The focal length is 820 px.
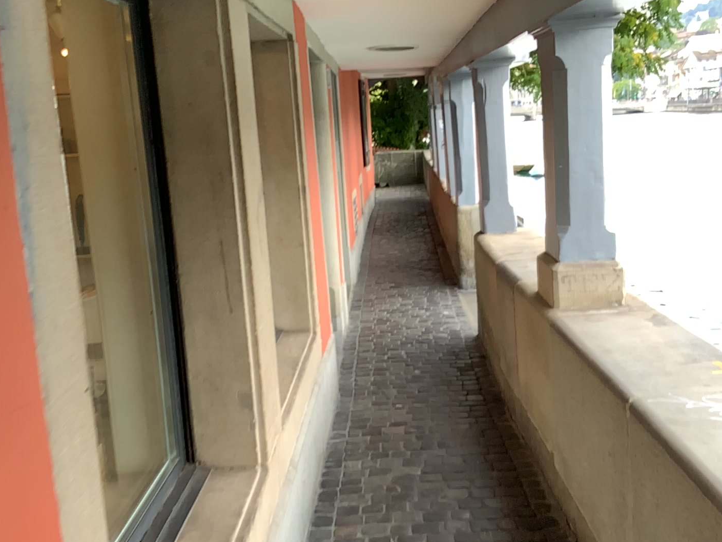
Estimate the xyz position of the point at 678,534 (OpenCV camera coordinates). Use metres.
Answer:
(0.73, 0.60, 1.88)

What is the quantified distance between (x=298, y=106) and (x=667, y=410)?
7.72 ft

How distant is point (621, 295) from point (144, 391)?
185 centimetres

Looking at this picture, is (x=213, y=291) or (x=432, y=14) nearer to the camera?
(x=213, y=291)

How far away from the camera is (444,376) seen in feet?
15.9

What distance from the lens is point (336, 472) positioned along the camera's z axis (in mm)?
3562

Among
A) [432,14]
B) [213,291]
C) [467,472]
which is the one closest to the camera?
[213,291]

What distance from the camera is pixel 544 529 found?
116 inches

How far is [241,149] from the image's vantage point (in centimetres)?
232

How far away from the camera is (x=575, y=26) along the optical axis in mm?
3128

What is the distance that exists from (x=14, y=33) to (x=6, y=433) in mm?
447

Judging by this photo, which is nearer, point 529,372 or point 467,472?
point 467,472

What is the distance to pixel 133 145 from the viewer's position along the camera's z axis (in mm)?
2345

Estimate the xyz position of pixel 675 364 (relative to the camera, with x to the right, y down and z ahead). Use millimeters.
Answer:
(922, 274, 2399)

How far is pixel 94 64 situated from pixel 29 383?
1596mm

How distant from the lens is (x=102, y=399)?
2.38 meters

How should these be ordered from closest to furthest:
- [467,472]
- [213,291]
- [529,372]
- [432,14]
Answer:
[213,291]
[467,472]
[529,372]
[432,14]

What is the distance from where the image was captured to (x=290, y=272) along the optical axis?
3898 millimetres

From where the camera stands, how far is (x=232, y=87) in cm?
230

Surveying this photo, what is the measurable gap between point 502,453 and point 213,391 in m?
1.68

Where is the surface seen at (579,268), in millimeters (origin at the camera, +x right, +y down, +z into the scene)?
(869, -10, 3262)

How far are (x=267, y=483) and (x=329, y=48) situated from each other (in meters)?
3.11
